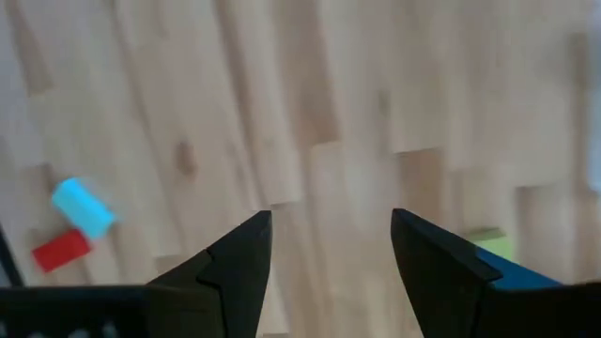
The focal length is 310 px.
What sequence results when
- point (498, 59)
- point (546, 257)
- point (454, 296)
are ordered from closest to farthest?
point (454, 296), point (498, 59), point (546, 257)

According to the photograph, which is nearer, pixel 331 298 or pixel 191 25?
pixel 191 25

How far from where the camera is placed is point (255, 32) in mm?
259

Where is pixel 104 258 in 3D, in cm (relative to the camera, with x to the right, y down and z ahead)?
(-22.5, 10.0, 33.7)

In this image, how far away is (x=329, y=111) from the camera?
0.868ft

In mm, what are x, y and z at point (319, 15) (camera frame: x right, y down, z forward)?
(11, -126, 248)

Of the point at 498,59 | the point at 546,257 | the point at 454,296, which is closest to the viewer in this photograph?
the point at 454,296

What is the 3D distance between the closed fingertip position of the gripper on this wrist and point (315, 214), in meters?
0.181

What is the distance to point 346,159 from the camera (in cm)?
27.2

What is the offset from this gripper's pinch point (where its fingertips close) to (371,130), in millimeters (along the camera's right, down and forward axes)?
(46, -52, 154)

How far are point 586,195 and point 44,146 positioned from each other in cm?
51.3

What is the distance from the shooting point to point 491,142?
25.0 centimetres

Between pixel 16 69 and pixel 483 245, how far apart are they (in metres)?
0.479

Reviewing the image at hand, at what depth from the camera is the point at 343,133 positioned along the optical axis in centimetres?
26.7

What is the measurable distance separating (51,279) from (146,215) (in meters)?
0.161

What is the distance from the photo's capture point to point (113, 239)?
1.080ft

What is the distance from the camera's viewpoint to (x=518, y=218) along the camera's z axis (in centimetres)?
26.1

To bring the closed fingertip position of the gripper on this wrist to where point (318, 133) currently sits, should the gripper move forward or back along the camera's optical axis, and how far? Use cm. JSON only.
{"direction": "forward", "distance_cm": 16.2}

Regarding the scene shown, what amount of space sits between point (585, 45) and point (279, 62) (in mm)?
234

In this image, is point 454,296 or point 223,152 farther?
point 223,152

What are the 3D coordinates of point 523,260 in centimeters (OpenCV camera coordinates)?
(19.4, 8.1, 26.9)

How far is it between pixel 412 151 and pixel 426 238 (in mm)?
194

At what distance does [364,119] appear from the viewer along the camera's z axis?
26.2 centimetres

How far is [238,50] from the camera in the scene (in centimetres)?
26.5

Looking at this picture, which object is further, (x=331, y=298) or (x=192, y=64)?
(x=331, y=298)

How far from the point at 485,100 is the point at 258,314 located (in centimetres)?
24.2

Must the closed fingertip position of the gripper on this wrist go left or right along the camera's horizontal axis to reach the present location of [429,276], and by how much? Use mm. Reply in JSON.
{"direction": "right", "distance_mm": 21}
